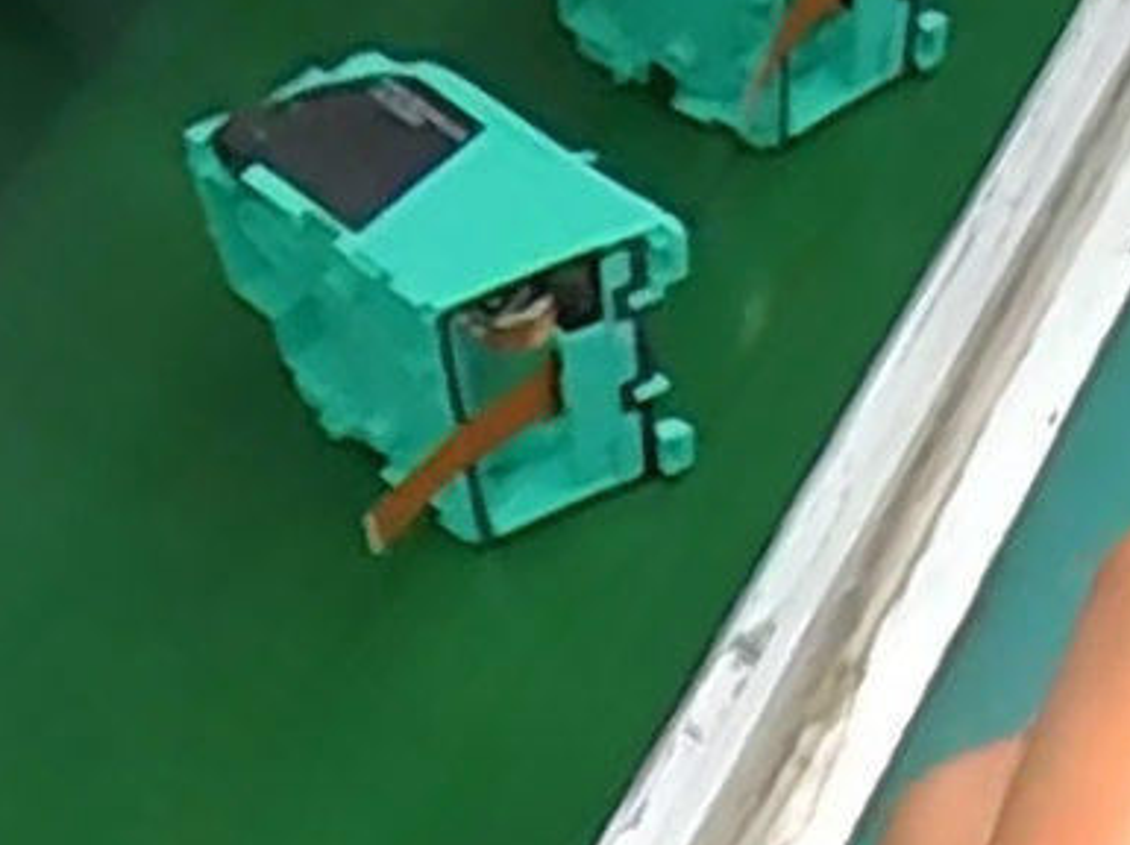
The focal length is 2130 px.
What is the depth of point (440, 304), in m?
0.351
